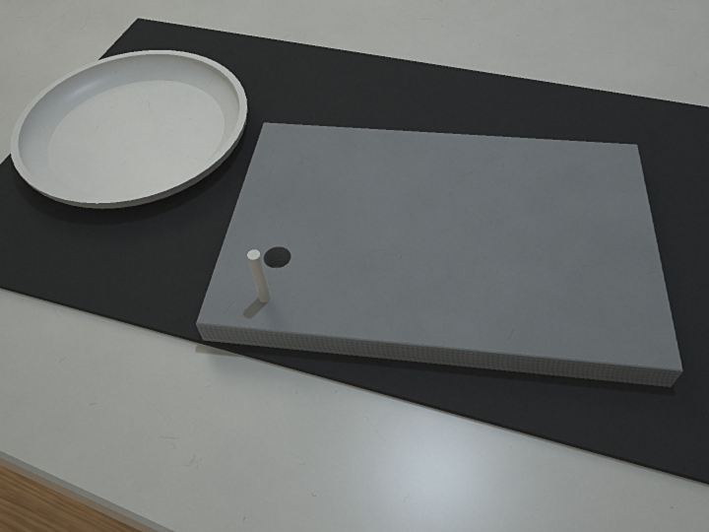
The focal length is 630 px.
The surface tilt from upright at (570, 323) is 90°.
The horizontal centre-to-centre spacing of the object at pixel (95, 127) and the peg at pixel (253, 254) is 15.2 centimetres.
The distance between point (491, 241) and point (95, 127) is 23.9 centimetres.
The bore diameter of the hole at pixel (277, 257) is 1.3 centimetres.
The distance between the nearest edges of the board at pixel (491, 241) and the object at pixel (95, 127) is 1.1 centimetres.
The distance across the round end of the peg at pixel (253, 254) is 0.5 centimetres.
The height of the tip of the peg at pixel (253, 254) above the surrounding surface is 3.0 centimetres.
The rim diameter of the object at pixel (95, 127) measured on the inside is 12.3 centimetres.
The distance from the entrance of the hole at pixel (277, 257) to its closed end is 1.2 centimetres.
